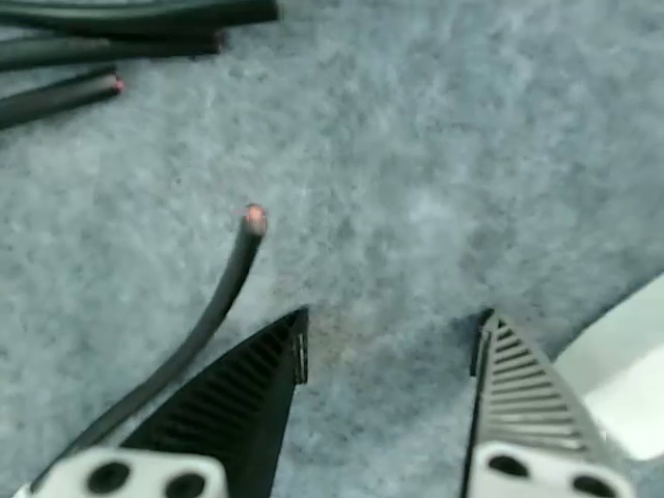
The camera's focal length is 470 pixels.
Question: Report the depth value at the surface at column 292, row 211.
1: 4.1 inches 2: 7.7 inches
Answer: 1

Question: How far from the camera would you say the surface at column 464, row 128 is?
1: 3.8 inches 2: 7.1 inches 3: 2.0 inches 4: 1.1 inches
Answer: 1

Question: What's the depth of the surface at column 140, row 351 in this frame?
1: 4.7 inches 2: 20.3 inches 3: 9.7 inches 4: 2.2 inches
Answer: 1

Question: Looking at this photo, what's the depth of the surface at column 63, row 327?
1: 8.5 inches 2: 4.5 inches
Answer: 2

Question: Compute the depth of the surface at column 627, row 215 in camera coordinates.
1: 6.5 inches 2: 4.1 inches
Answer: 2

Question: Check: the surface at column 490, row 227 nearer than 2.9 inches to camera?
1: No 2: Yes
Answer: 1

